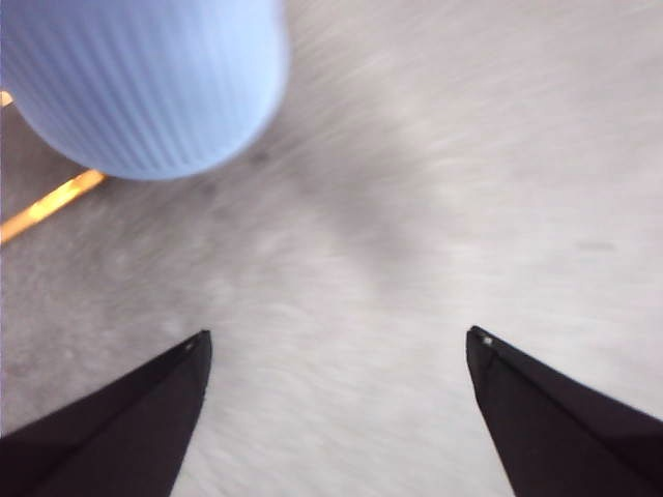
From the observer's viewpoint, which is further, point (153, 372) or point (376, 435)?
point (376, 435)

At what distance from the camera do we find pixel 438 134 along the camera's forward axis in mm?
219

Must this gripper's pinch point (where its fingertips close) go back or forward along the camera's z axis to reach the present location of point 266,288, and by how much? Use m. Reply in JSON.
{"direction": "forward", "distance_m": 0.069}

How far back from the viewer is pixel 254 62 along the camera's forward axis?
0.441ft

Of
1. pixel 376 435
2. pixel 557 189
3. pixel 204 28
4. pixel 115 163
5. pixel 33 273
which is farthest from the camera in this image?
pixel 557 189

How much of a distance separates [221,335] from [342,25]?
0.15m

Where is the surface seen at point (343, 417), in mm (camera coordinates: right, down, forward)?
(2, 74, 206)

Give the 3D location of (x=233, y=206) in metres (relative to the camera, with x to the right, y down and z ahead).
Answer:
(-0.045, -0.018, 0.200)

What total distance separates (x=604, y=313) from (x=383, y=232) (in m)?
0.12

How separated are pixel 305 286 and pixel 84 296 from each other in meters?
0.09

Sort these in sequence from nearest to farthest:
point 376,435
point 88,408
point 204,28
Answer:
point 88,408, point 204,28, point 376,435

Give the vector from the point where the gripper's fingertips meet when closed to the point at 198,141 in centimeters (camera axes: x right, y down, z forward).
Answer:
(-4.1, -5.8, 0.5)

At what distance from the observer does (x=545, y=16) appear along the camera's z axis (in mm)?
231

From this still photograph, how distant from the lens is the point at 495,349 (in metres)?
0.11

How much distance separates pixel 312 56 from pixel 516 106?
0.328ft

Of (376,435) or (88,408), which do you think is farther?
(376,435)

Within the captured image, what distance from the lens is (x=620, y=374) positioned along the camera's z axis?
234 mm

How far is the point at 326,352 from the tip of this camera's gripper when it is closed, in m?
0.07

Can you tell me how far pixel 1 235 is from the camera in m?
0.18

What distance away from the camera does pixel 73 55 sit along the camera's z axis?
10.2cm

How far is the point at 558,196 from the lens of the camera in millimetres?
230

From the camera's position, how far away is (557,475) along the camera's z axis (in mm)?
90

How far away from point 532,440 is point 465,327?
0.12 metres

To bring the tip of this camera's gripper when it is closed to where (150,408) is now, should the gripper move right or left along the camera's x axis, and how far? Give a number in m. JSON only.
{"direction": "left", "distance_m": 0.038}

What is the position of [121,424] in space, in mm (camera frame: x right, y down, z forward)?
(-40, 32, 87)

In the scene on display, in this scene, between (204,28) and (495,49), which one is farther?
(495,49)

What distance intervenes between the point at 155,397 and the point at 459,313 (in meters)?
0.15
